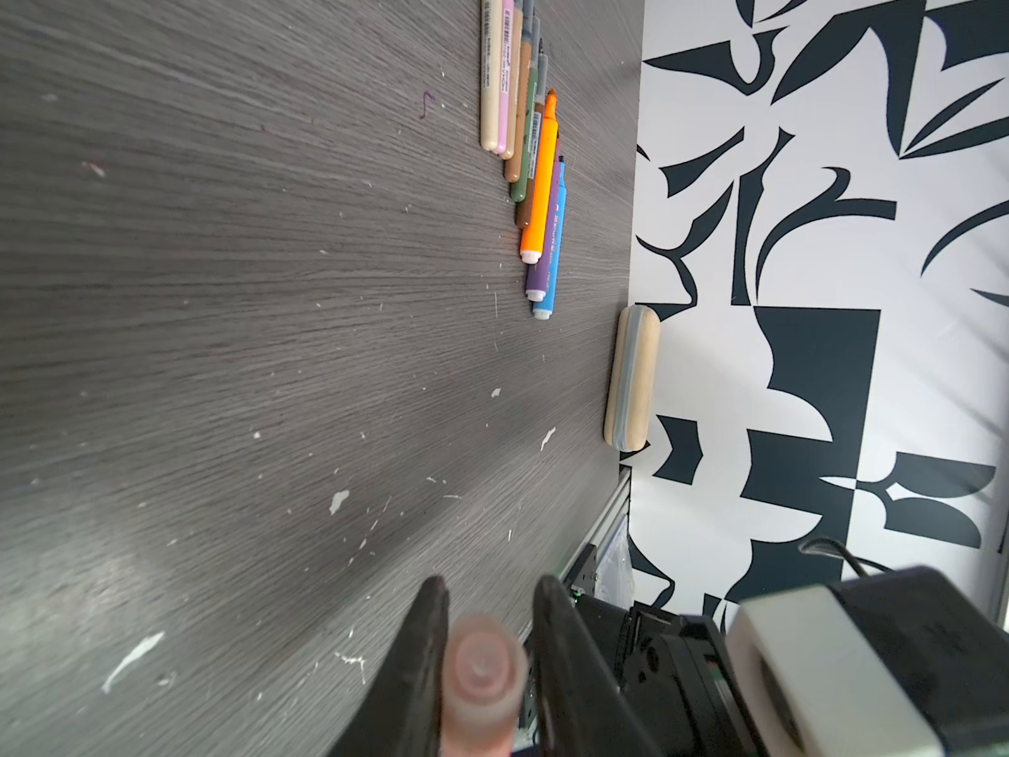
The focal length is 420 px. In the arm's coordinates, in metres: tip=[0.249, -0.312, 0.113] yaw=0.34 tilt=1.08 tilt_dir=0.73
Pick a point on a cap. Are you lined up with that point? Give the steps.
Cap: at (480, 675)
Going straight down, the gripper lands at: (228, 504)
Offset right in the picture ≈ -0.018 m (as if seen from straight overhead; perspective puts the point's pixel right of the landing spot)
Offset up in the picture ≈ 0.002 m
Picture right, in the arm's axes = (cos(yaw), sin(yaw)) = (cos(0.34), sin(0.34)) = (0.943, 0.333)
Picture up, in the arm's axes = (-sin(yaw), cos(yaw)) = (-0.333, 0.943)
Move = offset right × picture right + offset up × picture up = -0.018 × (0.943, 0.333) + 0.002 × (-0.333, 0.943) = (-0.018, -0.004) m
New position = tip + move = (0.249, -0.312) + (-0.018, -0.004) = (0.231, -0.316) m
Length of the move = √((-0.018)² + (-0.004)²) = 0.018 m
Lined up (within 0.02 m)? 0.018 < 0.02, so yes
